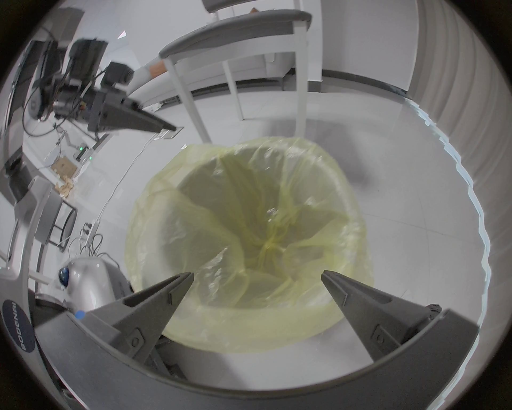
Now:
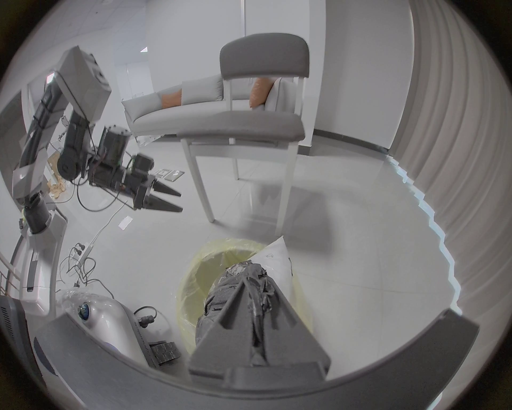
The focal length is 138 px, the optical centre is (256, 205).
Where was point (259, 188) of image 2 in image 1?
[268, 125]
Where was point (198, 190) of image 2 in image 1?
[194, 120]
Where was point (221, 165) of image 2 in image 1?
[223, 112]
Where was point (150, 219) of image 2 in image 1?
[151, 176]
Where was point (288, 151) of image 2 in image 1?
[294, 35]
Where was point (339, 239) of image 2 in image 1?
[371, 169]
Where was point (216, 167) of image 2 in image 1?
[217, 114]
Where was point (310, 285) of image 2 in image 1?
hidden
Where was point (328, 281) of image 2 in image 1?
[367, 215]
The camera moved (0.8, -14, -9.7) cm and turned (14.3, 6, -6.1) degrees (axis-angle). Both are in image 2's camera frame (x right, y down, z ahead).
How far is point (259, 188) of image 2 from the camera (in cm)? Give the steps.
In image 1: (268, 125)
Lens distortion: too large to triangulate
Depth ≈ 85.1 cm
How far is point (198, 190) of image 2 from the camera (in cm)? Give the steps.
In image 1: (194, 120)
Lens distortion: too large to triangulate
Depth ≈ 53.0 cm
